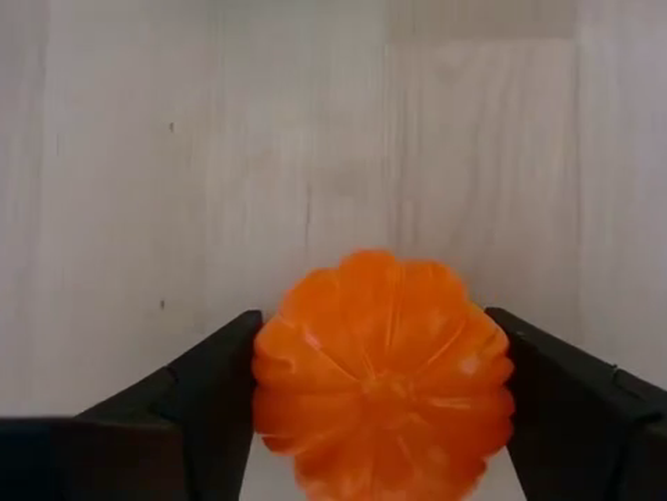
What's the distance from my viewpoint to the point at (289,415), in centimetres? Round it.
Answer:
7 cm.
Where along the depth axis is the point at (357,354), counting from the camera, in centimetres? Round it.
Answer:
7 cm.
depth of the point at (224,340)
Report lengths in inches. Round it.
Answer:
3 in.
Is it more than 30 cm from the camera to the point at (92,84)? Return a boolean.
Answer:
False
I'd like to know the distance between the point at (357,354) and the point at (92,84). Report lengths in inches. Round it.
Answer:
4 in.
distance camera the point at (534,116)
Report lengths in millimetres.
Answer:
115 mm.
